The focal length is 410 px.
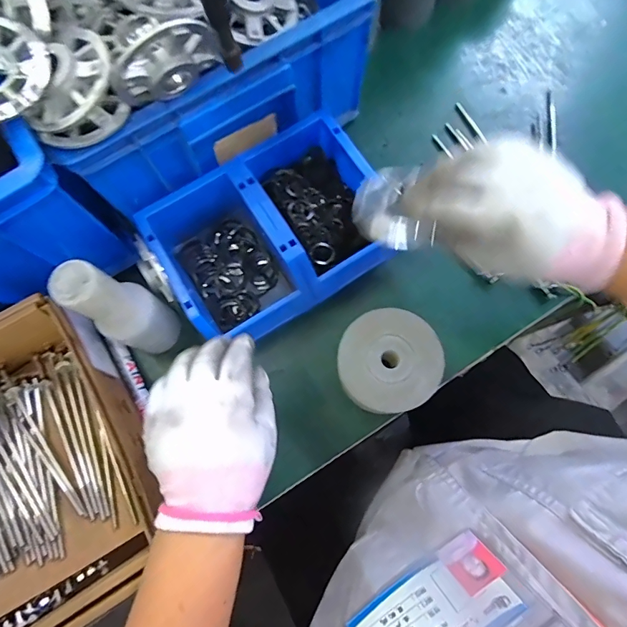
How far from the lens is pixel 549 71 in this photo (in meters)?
0.484

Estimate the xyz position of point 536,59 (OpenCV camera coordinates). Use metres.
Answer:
(0.263, -0.300, 0.489)

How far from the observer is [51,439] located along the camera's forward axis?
1.197ft

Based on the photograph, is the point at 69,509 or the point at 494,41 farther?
the point at 494,41

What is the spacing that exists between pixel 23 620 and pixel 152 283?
0.934 ft

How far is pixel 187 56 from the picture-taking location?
29.1 centimetres

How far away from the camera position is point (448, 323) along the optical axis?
1.375 feet

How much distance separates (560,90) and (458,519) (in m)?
0.484

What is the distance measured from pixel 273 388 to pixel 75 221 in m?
0.225

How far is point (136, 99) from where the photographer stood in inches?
12.16

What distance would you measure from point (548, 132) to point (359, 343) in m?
0.338

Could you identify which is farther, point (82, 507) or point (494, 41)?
point (494, 41)

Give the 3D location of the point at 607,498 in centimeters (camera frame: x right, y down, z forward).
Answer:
(15.5, 9.8, 21.9)

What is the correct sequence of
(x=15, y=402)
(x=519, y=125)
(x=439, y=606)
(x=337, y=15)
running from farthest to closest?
1. (x=519, y=125)
2. (x=15, y=402)
3. (x=337, y=15)
4. (x=439, y=606)

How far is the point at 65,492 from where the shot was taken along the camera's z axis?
0.346 m

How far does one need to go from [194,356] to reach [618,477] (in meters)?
0.275

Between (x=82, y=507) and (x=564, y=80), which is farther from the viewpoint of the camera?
(x=564, y=80)

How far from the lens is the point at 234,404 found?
0.263 m

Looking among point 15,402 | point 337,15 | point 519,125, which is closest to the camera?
point 337,15

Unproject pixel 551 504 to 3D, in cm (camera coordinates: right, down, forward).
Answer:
(13.7, 11.0, 23.8)

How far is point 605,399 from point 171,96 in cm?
109.6

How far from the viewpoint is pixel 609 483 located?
0.741ft

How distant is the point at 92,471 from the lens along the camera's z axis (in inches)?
13.91
